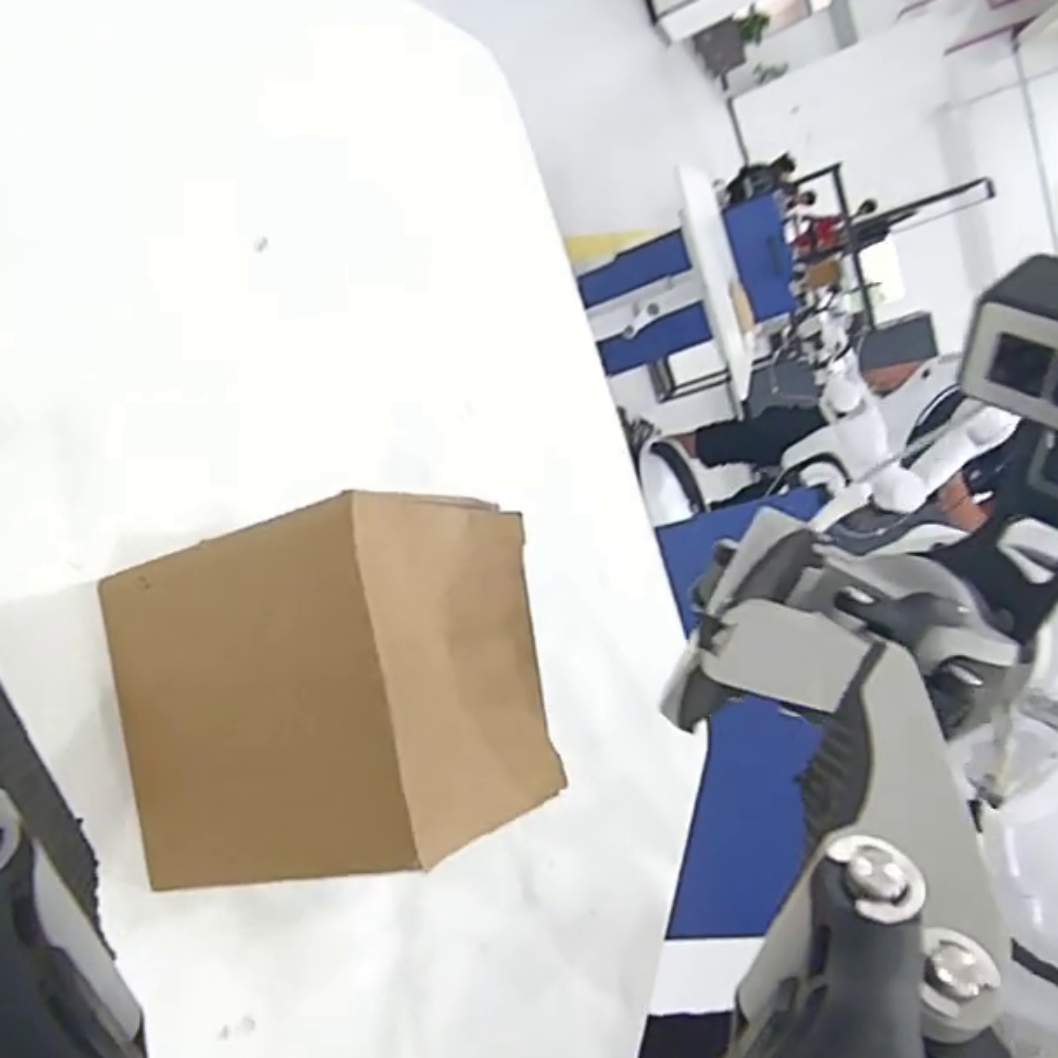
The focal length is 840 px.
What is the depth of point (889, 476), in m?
2.17
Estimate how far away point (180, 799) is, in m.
0.20
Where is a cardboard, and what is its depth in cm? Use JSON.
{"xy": [332, 696], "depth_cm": 18.2}
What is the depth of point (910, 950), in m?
0.08
